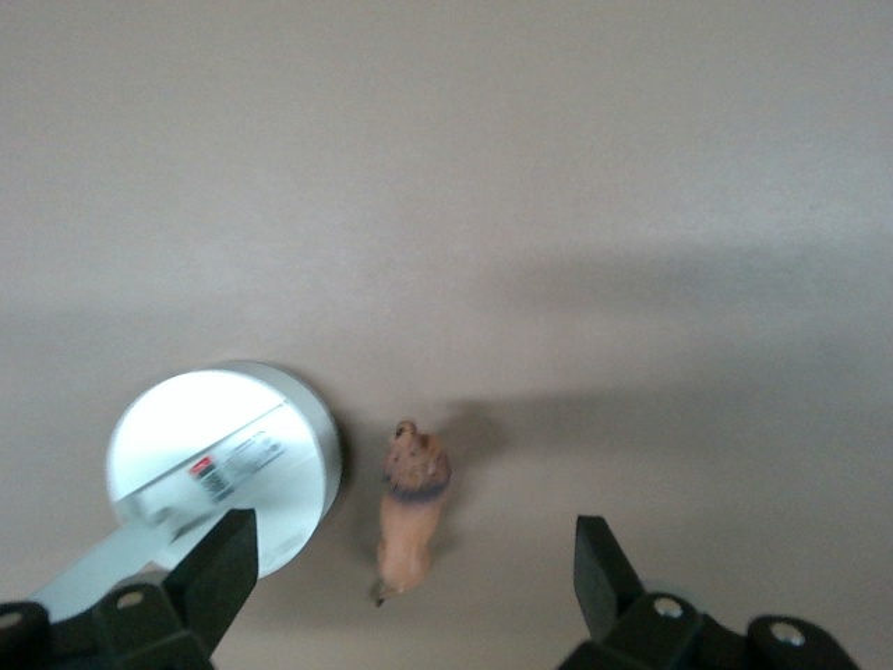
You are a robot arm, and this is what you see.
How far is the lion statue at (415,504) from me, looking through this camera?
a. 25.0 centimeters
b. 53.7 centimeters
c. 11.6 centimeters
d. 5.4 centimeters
a. 25.0 centimeters
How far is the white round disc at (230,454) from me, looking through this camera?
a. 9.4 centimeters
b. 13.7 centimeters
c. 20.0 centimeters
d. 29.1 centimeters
d. 29.1 centimeters
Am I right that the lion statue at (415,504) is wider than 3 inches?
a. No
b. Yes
a. No
